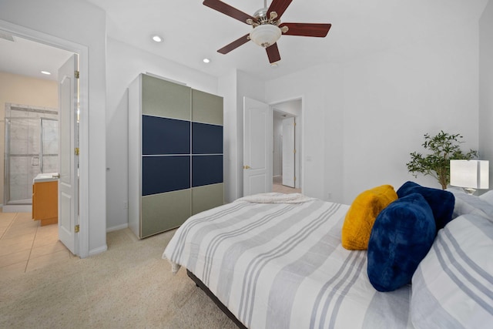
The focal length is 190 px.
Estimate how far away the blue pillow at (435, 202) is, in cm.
101.9
